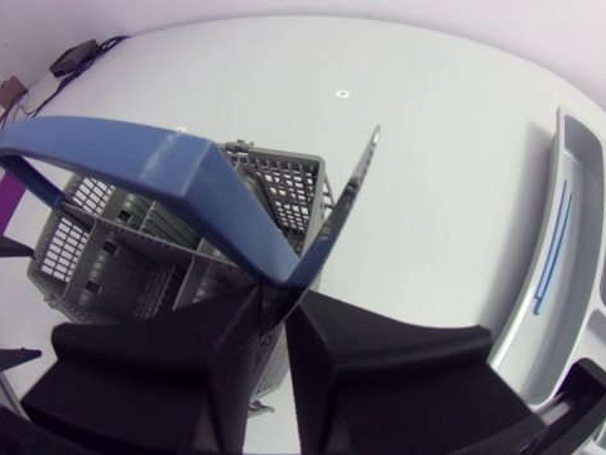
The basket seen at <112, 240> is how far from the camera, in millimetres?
191 millimetres
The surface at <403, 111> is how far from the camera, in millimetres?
330 millimetres
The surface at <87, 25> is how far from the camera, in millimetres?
608 millimetres
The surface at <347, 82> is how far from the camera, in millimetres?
366 millimetres
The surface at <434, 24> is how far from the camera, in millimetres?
424 millimetres
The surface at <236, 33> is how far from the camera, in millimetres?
487 millimetres
